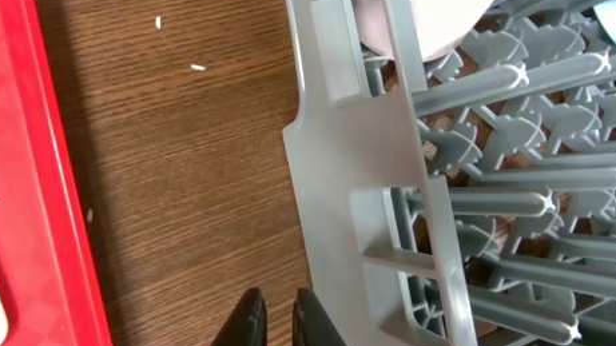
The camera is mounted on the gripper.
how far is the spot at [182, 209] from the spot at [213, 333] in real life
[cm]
6.3 cm
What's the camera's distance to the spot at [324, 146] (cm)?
19.9 cm
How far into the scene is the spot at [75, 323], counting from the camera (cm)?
18.8 cm
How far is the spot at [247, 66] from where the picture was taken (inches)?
9.0 in
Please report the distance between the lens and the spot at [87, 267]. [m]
0.178 m
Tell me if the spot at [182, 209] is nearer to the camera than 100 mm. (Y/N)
N
